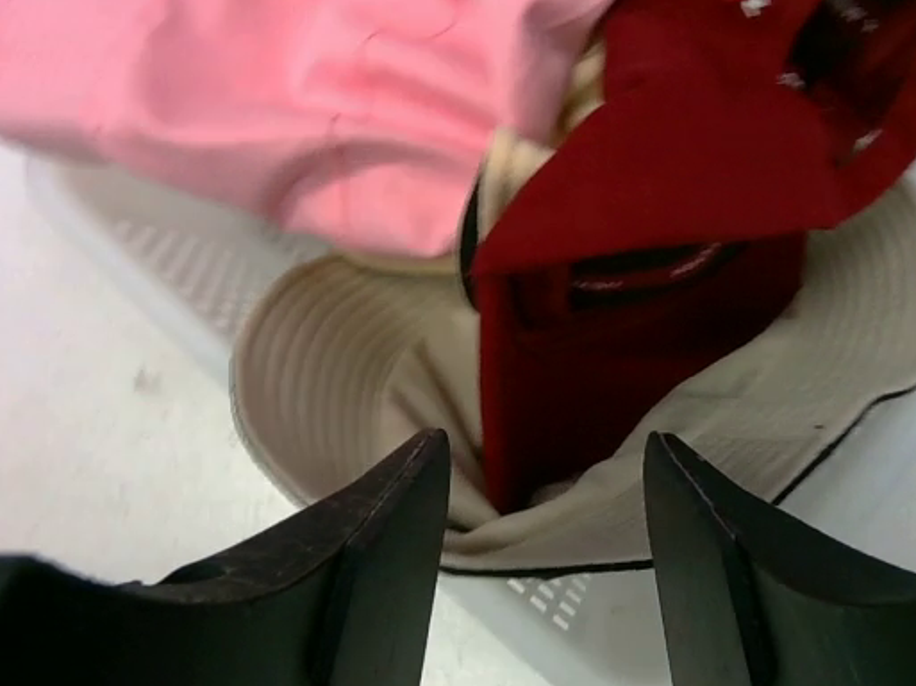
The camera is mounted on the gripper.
distance from fingertips to the tan hat at (x=354, y=358): 16.6cm
